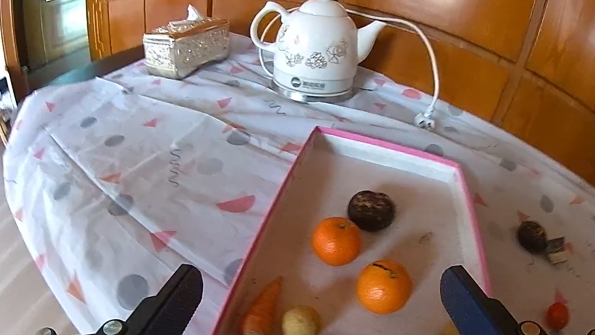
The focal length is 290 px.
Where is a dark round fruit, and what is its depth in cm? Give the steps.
Position in the image: (370, 210)
Opposite edges: (347, 207), (394, 215)
Apparent size = sqrt((394 - 347)^2 + (215 - 207)^2) = 48 px
Physical size: about 4.4 cm
Distance from the camera = focal length * physical size / apparent size = 290 * 4.4 / 48 = 26.6 cm
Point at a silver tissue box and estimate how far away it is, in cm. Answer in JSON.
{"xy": [177, 48], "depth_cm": 46.3}
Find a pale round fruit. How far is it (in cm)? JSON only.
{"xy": [300, 321], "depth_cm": 16.7}
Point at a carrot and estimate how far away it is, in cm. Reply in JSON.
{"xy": [257, 323], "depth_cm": 16.3}
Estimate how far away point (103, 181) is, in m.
0.260
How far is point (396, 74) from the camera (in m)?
0.543
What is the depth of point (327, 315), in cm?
19.5
